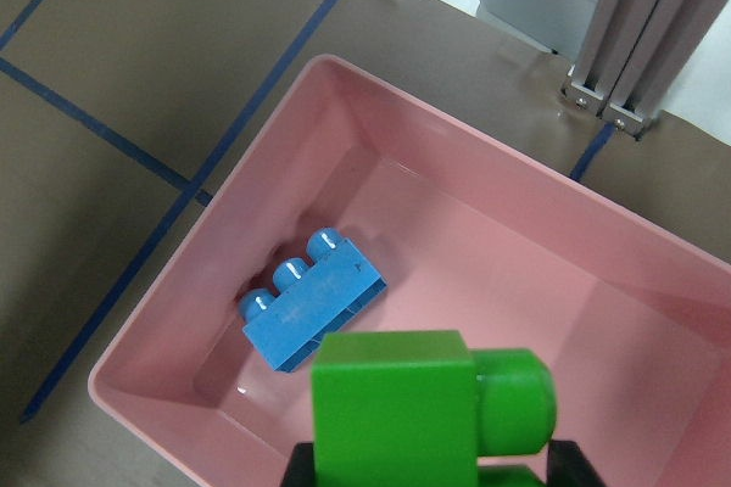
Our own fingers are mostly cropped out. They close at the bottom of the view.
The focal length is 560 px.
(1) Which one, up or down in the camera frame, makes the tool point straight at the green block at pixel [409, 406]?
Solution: up
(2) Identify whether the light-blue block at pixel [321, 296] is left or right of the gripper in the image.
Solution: left
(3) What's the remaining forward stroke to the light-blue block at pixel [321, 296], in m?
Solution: 0.221 m
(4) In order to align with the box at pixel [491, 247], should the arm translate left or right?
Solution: right
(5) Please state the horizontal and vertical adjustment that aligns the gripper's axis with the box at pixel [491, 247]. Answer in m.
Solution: 0.058 m right; 0.048 m up
